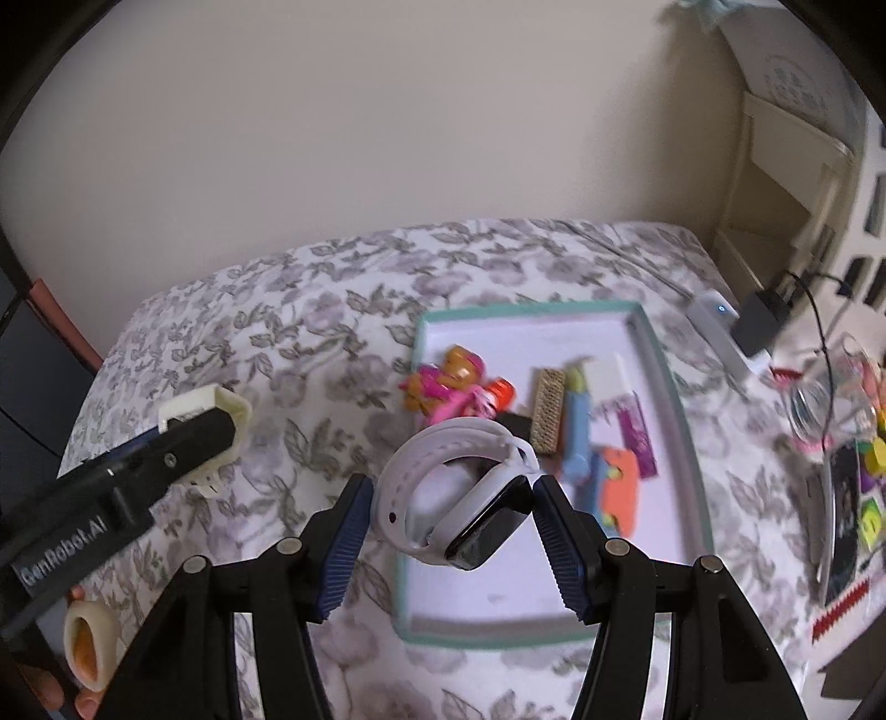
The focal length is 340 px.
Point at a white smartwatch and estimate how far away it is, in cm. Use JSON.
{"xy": [493, 508], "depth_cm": 9.8}
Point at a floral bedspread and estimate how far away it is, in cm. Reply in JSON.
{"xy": [309, 331], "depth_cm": 39.8}
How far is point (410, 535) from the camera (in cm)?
11.6
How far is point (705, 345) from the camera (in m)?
0.300
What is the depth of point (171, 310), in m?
0.537
